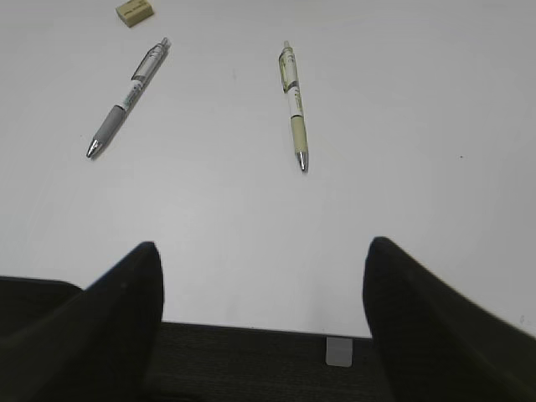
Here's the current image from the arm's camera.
Prompt: So how far away from us is the pen near (155,54) in this picture in cm? Return JSON.
Response: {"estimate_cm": 40.2}

Prompt: How far must the arm move sideways so the gripper is aligned with the pen near (155,54) in cm? Return JSON. Use signs: + is right.
Response: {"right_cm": -10.1}

